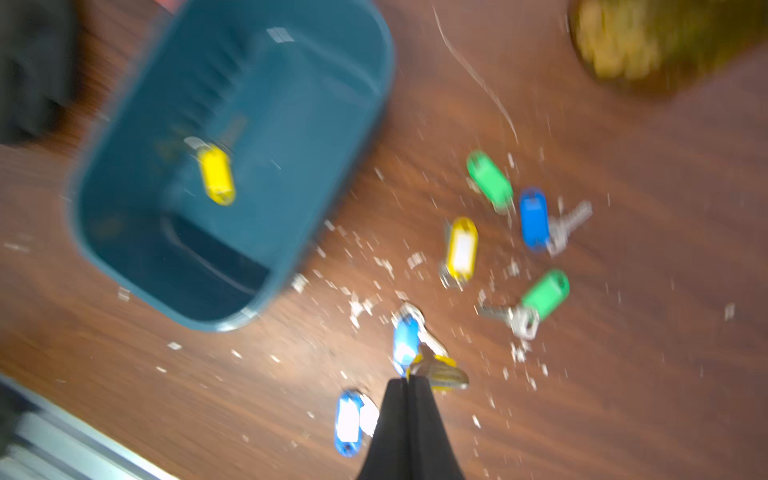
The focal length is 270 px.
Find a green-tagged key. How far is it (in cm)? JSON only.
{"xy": [492, 182], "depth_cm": 25.0}
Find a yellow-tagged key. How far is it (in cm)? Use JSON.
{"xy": [462, 245], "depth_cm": 24.8}
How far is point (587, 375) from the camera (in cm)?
24.0
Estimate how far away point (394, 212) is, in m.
0.26
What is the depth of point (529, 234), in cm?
24.9
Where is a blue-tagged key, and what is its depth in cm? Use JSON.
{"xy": [534, 219], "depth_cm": 24.6}
